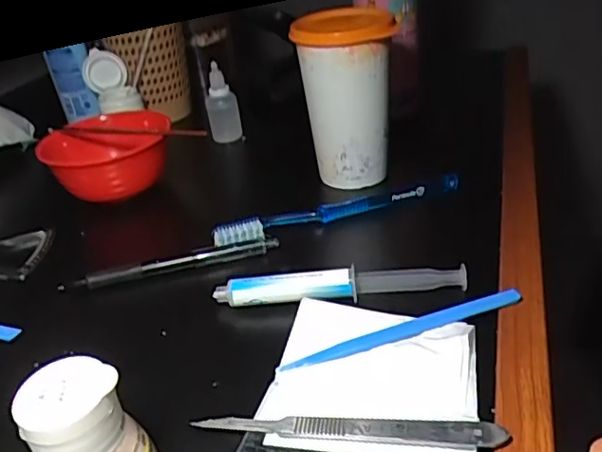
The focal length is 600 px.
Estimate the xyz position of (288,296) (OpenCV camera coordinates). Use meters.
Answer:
(-0.008, 0.041, 0.351)

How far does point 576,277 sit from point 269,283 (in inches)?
41.73

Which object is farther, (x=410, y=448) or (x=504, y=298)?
(x=504, y=298)

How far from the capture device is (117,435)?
0.238 metres

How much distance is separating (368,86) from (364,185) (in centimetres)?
8.2

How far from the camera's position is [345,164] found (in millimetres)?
455

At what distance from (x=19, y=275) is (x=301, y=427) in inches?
10.10

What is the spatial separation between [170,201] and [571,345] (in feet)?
3.746

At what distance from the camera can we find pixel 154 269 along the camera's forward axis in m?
0.397

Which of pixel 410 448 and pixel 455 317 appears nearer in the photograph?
pixel 410 448

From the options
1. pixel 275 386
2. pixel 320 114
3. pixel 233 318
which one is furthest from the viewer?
pixel 320 114

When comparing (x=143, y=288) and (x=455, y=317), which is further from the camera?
(x=143, y=288)

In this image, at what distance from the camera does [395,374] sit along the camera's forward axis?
0.311 m

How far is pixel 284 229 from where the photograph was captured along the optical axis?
429 millimetres

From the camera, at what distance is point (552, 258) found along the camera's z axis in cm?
120.3

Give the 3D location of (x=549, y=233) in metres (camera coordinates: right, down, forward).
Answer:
(0.480, 0.014, 1.156)

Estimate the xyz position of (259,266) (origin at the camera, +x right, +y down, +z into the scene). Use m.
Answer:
(-0.028, 0.027, 0.405)

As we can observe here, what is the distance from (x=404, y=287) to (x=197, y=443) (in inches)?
5.78

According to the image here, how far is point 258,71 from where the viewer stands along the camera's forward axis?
2.212ft

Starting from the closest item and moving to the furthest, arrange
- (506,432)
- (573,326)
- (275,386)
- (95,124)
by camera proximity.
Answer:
1. (506,432)
2. (275,386)
3. (95,124)
4. (573,326)

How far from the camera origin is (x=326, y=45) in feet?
1.313

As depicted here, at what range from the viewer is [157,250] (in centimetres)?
55.4

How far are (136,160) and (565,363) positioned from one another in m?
1.235
